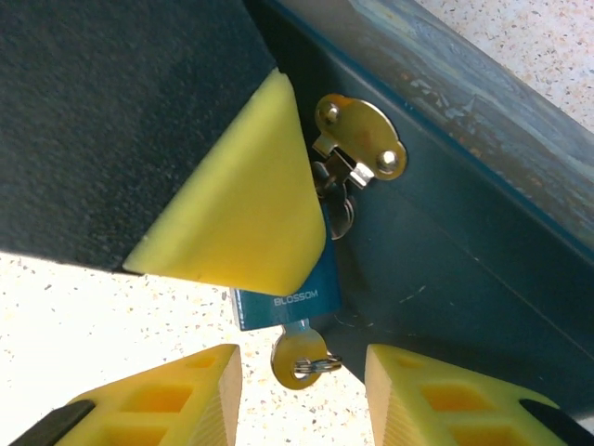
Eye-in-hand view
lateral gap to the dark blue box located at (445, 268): 3.0 centimeters to the right
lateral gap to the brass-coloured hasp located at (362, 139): 1.1 centimeters to the right
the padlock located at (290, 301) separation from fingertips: 2.5 centimeters
